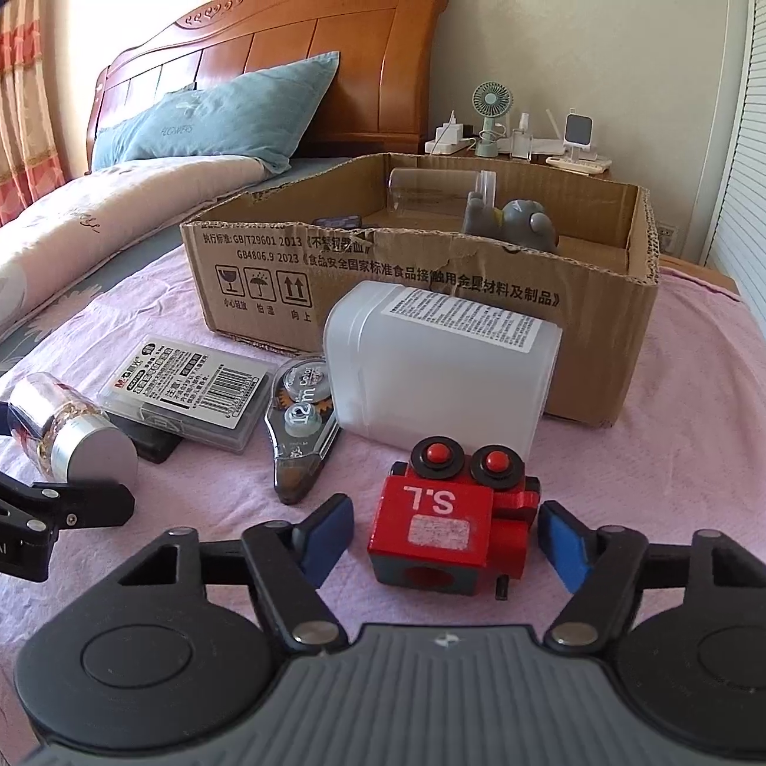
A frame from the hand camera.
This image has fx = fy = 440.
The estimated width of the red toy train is 1.9in.
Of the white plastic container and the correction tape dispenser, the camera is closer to the white plastic container.
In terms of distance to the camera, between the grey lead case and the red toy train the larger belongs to the grey lead case.
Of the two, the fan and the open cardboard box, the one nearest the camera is the open cardboard box.
